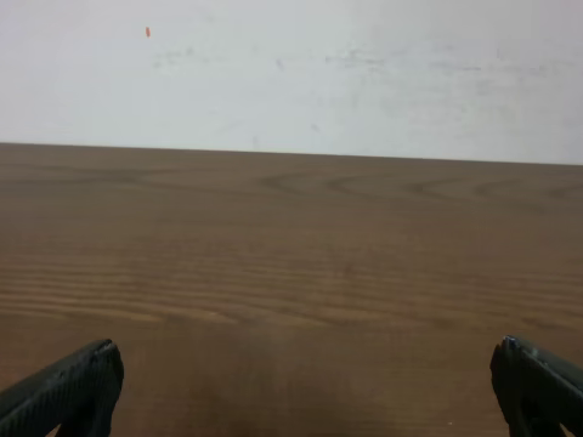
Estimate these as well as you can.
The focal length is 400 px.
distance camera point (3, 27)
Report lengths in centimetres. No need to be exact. 53cm.
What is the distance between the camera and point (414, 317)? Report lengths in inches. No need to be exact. 13in.
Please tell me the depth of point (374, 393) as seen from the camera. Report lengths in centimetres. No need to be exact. 27cm.
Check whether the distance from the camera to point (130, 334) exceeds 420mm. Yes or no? No.
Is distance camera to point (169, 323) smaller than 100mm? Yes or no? No.
